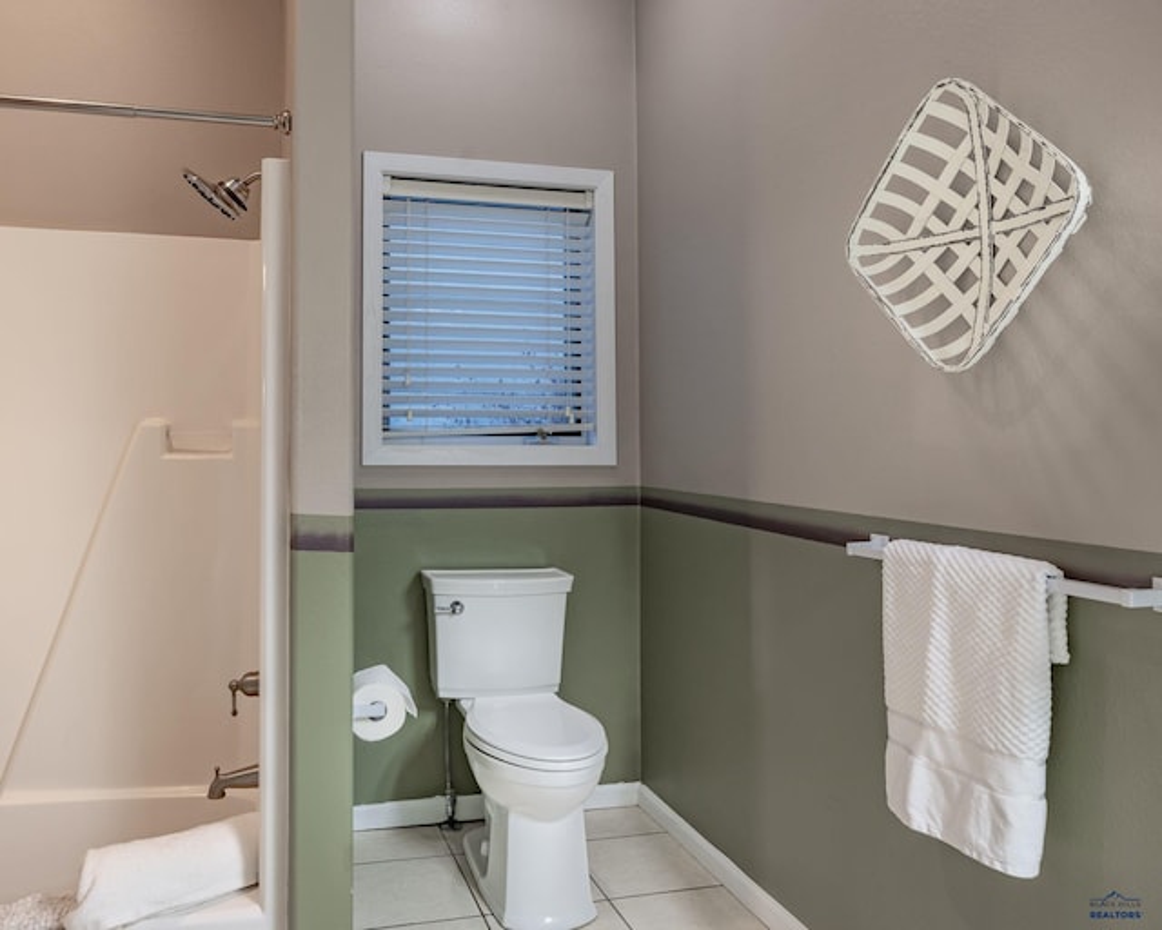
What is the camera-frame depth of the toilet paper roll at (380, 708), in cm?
225.4
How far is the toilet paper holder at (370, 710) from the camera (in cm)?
224.2
